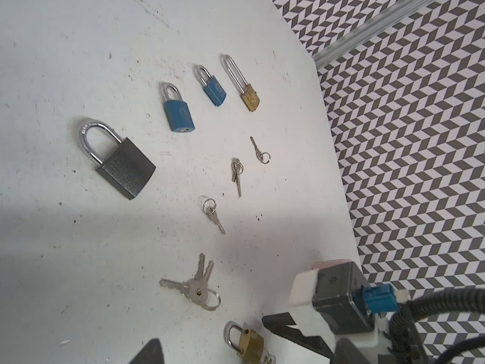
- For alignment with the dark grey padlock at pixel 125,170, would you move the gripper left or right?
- Left
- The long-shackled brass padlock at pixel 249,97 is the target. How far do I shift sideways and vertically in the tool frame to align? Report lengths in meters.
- Right: 0.011 meters / up: 0.058 meters
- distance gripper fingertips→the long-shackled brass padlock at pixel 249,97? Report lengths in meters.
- 0.322 meters
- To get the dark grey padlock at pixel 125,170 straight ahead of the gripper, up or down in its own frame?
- Up
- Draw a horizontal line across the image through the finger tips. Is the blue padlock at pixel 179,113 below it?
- No
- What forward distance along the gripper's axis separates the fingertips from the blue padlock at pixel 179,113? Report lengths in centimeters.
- 18.2 centimeters
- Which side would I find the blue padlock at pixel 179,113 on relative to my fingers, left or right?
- Left
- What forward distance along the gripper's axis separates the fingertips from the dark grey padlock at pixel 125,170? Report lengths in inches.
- 4.1 inches
